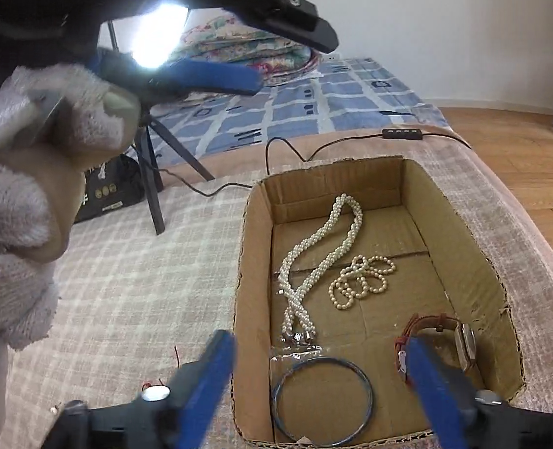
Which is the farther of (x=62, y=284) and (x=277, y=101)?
(x=277, y=101)

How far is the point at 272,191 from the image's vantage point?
32.8cm

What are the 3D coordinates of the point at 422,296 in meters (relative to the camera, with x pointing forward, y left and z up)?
(0.229, -0.123, -0.060)

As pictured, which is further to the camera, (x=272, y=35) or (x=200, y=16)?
(x=200, y=16)

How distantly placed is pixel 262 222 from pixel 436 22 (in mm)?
1569

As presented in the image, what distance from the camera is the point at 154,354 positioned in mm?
252

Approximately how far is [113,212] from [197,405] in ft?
1.71

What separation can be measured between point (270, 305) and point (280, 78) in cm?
98.5

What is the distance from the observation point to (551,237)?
1.953 feet

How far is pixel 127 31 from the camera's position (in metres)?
0.99

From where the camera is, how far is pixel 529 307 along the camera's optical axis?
0.18 meters

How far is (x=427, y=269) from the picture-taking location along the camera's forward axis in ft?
0.82

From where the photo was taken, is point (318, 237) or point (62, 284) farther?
point (62, 284)

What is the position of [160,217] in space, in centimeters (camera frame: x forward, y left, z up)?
(42.4, 17.1, 1.3)

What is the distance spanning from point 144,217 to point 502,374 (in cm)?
49.4

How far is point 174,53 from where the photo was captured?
0.94 metres

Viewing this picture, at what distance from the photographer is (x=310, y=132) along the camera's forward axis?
594 mm

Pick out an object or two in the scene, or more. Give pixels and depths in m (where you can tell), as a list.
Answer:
- open cardboard box (330, 166): 0.313 m
- blue bangle (322, 399)
- thick braided pearl necklace (316, 257)
- coiled thin pearl strand (362, 282)
- red-strapped watch (443, 336): 0.188 m
